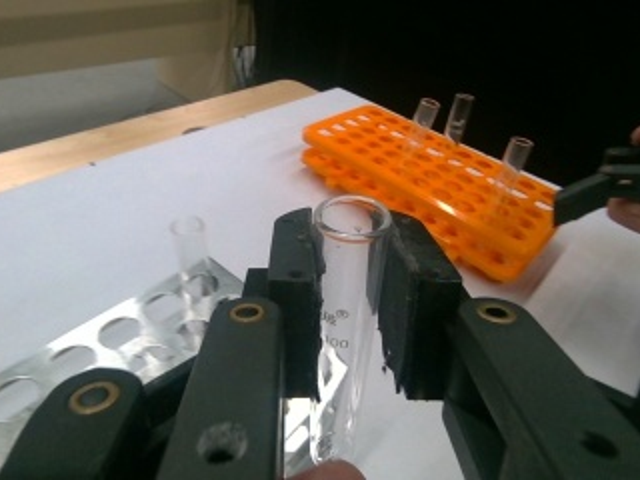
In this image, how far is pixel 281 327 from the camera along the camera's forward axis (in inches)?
2.78

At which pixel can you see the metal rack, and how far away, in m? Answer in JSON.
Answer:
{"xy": [59, 361], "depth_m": 0.176}

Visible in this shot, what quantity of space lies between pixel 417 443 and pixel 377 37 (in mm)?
1252

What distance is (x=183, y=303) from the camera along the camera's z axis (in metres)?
0.21

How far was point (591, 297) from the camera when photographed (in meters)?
0.38

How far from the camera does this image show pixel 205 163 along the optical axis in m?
0.45

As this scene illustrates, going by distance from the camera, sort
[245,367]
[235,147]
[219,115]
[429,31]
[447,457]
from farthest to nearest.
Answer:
[429,31], [219,115], [235,147], [447,457], [245,367]

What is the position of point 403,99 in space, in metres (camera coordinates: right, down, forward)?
(0.242, -0.412, 1.280)

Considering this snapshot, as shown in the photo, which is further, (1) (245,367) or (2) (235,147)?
(2) (235,147)

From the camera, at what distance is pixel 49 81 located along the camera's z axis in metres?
1.76

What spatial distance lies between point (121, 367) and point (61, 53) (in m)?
1.57

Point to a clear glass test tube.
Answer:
[351, 241]

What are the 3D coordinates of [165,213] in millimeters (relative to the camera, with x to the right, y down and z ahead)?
(-137, -24, 377)

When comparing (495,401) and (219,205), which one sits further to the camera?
(219,205)

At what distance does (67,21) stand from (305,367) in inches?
64.96

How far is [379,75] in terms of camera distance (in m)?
1.31

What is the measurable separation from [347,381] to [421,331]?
2.9 centimetres

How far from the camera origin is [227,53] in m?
1.78

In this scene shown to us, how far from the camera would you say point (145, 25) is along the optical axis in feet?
4.99

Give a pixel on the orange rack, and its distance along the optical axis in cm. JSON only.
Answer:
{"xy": [417, 175], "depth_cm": 39.8}
